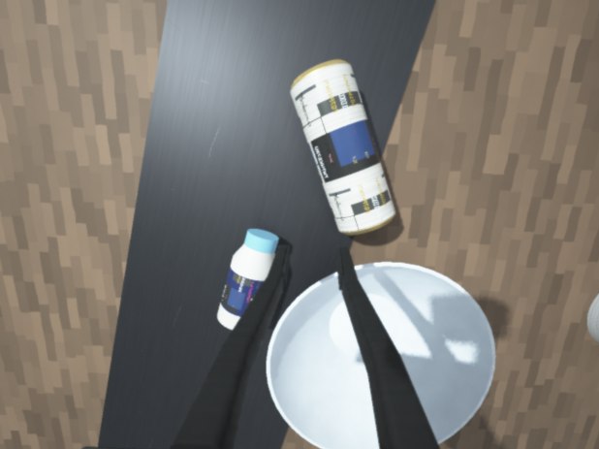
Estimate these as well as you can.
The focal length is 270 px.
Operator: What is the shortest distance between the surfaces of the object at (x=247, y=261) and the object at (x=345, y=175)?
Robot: 57 millimeters
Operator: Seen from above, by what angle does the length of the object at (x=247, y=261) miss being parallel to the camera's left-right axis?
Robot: 73°
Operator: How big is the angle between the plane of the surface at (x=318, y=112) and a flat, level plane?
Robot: 28°
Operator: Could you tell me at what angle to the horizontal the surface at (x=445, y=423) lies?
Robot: 65°
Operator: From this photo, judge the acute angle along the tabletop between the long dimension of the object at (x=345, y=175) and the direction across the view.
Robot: 69°
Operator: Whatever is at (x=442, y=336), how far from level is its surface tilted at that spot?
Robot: 48°
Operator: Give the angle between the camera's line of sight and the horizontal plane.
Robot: 79°
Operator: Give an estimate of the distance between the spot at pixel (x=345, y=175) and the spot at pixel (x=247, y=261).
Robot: 114 millimeters
